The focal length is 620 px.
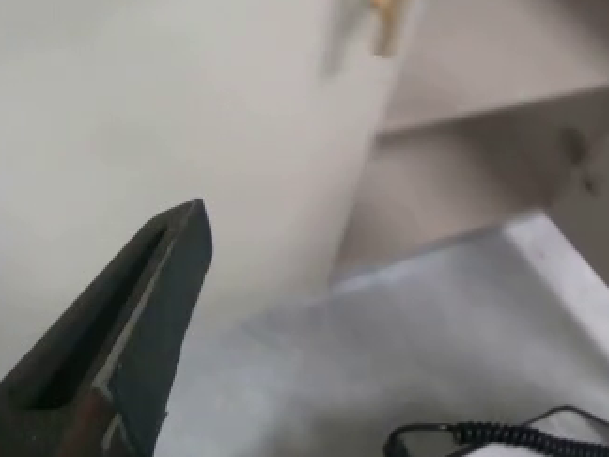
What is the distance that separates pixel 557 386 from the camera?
2.993 feet

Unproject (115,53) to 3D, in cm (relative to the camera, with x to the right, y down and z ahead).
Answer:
(-7.8, -7.3, 27.4)

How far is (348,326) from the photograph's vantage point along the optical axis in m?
0.90

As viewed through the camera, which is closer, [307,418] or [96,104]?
[96,104]

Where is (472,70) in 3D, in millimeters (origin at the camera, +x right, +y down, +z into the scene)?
(159, -149, 568)

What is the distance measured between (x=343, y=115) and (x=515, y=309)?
0.71m

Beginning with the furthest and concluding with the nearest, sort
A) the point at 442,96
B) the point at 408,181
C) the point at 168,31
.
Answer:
the point at 408,181 > the point at 442,96 > the point at 168,31

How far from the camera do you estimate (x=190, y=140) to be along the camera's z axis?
1.105 ft

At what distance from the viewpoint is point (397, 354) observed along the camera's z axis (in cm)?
89.0

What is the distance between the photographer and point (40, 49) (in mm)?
261

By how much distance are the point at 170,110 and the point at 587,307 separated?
886 mm

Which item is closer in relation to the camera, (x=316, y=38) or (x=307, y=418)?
(x=316, y=38)

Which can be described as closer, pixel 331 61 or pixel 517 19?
pixel 331 61

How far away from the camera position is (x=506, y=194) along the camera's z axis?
0.82 metres

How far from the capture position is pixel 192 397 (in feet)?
2.67

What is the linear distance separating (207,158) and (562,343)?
79.1 cm

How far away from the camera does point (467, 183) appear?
808 millimetres

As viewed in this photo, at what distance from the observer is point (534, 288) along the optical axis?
986 millimetres

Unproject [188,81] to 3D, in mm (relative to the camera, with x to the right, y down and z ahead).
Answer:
(-53, -69, 301)

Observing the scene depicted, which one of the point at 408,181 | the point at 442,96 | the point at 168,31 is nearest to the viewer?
the point at 168,31

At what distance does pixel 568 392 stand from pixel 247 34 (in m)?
0.83

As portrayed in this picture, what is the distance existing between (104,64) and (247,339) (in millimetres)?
625

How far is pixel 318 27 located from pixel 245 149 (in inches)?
3.46
